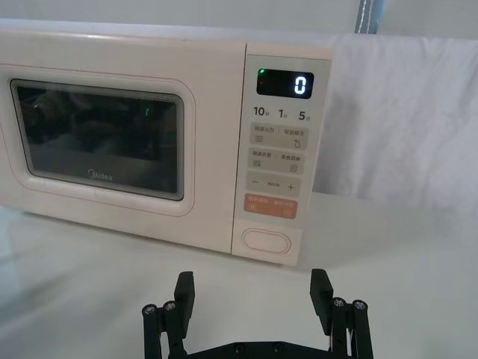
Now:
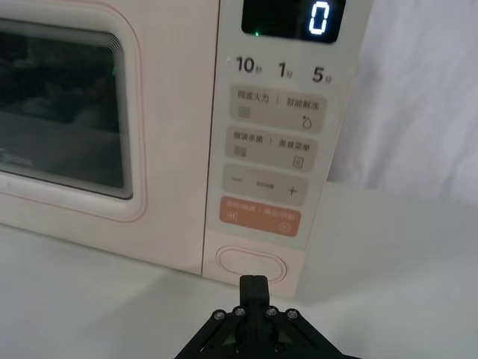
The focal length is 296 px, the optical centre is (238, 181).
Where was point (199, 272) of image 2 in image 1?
[229, 251]
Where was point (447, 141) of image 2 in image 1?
[418, 157]
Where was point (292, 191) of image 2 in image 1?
[291, 187]
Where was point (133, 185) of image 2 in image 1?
[184, 190]
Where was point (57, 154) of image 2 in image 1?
[132, 171]
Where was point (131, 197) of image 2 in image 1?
[182, 199]
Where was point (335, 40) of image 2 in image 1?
[310, 96]
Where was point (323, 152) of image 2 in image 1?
[308, 161]
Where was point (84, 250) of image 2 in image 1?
[143, 242]
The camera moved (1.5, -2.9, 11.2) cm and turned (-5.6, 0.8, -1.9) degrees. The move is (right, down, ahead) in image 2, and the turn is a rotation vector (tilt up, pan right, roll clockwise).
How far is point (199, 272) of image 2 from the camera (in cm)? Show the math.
In image 1: (229, 251)
Lens distortion: small
With the camera's turn undone = (229, 251) rotated by (5.6, -0.8, 1.9) degrees = (223, 221)
Disparity in y = 221 - 272 = -51 px
Pixels from centre = 221 - 181 = 40 px
Depth = (focal length * move down - pixels from centre * move ahead) / disparity = (296 * (-2.9) - 40 * 11.2) / (-51) = (-858.4 - 448) / (-51) = -1306.4 / (-51) = 25.6 cm
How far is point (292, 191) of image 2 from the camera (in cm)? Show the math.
In image 1: (291, 187)
Lens distortion: small
With the camera's turn undone = (291, 187) rotated by (5.6, -0.8, 1.9) degrees = (287, 160)
Disparity in y = 160 - 191 = -31 px
Pixels from centre = 160 - 181 = -21 px
Depth = (focal length * move down - pixels from centre * move ahead) / disparity = (296 * (-2.9) - (-21) * 11.2) / (-31) = (-858.4 - (-235.2)) / (-31) = -623.2 / (-31) = 20.1 cm
